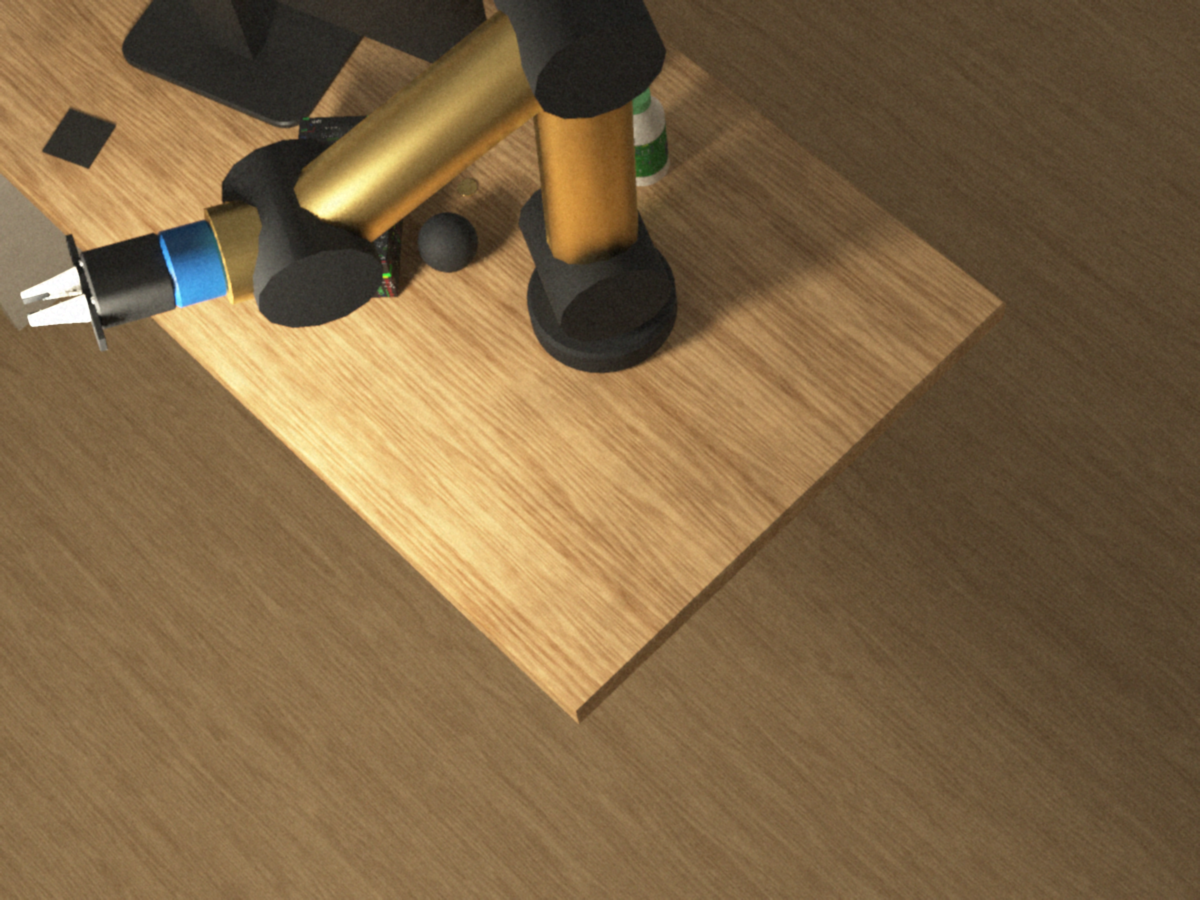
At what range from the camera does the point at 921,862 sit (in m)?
2.606

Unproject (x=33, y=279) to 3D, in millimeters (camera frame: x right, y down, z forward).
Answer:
(-754, -227, 2986)

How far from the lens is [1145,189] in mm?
2979

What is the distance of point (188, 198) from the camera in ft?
7.171

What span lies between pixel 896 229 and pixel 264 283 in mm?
640

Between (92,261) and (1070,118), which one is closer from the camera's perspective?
(92,261)

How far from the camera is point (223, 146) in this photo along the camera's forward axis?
7.248 feet

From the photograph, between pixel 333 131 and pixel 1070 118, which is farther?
pixel 1070 118

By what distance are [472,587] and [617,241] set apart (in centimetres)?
33.1

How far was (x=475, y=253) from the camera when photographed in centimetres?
209.9

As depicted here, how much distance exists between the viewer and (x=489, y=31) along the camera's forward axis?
1.694 meters

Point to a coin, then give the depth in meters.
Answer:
[467, 187], 2.160 meters

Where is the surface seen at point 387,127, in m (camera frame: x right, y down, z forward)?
(-0.165, -0.250, 1.737)

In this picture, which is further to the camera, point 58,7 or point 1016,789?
point 1016,789

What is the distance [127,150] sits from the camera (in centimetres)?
221.7

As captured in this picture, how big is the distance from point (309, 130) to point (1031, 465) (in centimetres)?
111.5

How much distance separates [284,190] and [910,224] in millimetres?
1377

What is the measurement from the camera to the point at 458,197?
215.9 centimetres
